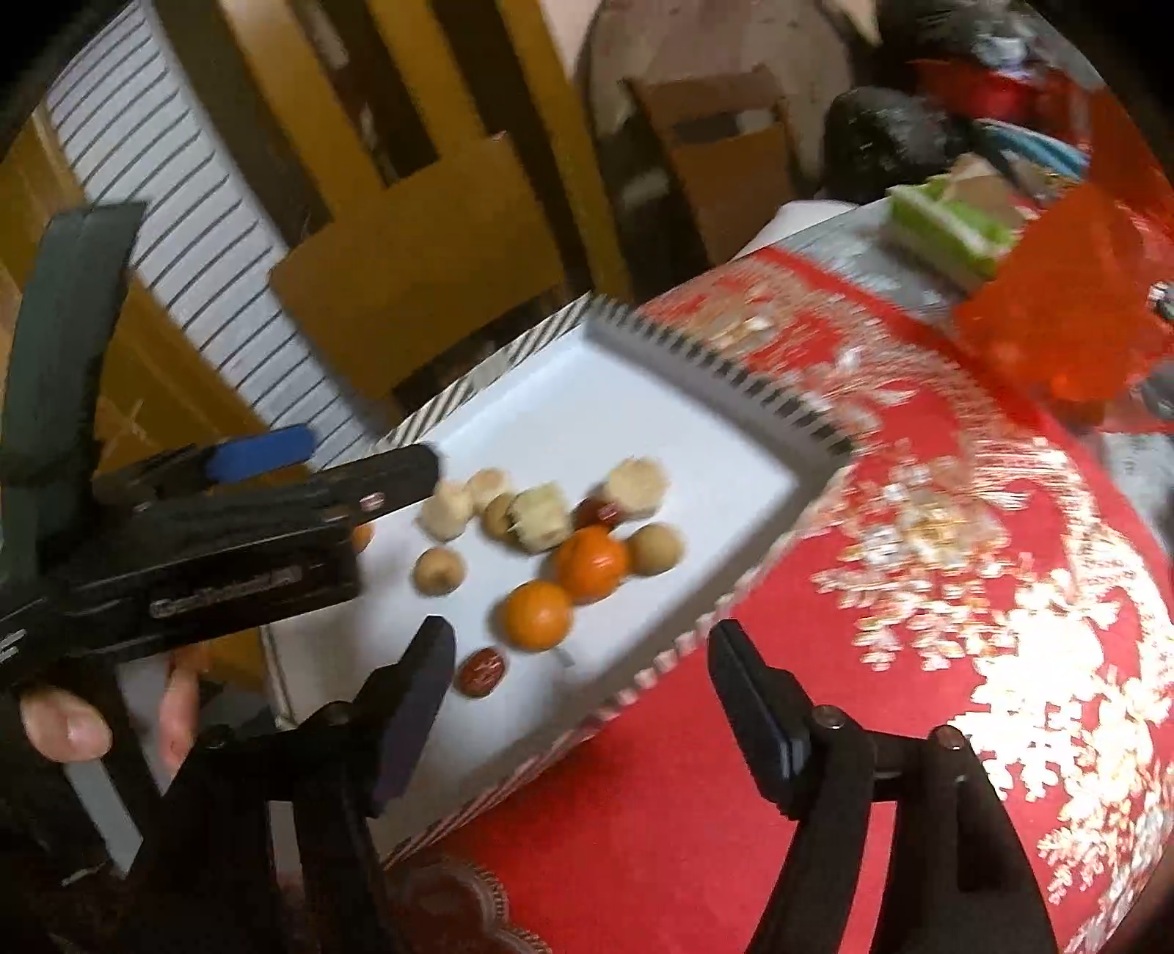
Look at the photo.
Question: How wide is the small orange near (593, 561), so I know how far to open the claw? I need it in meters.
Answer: 0.033

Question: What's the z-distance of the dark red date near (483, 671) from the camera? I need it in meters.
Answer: 0.201

